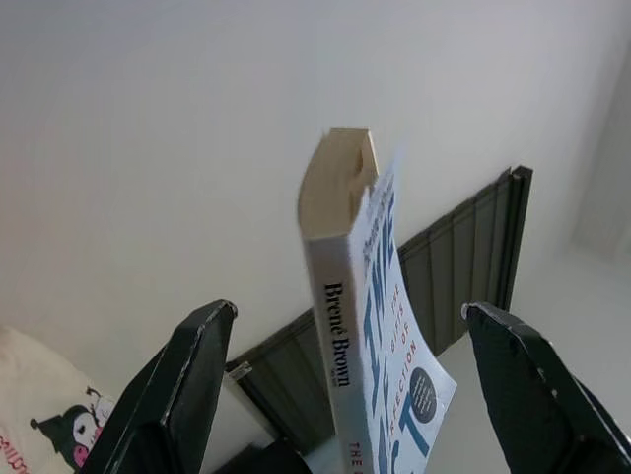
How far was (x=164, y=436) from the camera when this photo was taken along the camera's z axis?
0.067 metres

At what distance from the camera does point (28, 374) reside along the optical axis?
2.594 feet

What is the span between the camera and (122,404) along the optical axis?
70mm

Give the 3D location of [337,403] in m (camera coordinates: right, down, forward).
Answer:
(0.005, 0.049, 0.118)

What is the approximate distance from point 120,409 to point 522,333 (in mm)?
80

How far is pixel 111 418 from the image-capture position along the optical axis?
6.8 centimetres

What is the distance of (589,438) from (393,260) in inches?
4.57

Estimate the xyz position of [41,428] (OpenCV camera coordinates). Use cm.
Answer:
(-52.8, 36.7, 76.6)

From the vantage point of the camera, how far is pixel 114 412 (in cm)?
6.9

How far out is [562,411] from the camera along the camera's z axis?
69 millimetres

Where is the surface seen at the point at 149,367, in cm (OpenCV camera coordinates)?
(-3.3, 2.6, 7.8)

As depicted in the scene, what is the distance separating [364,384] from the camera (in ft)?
0.382

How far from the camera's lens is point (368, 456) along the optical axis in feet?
0.430

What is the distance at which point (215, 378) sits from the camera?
9.4cm

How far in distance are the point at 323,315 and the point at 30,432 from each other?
2.956 ft
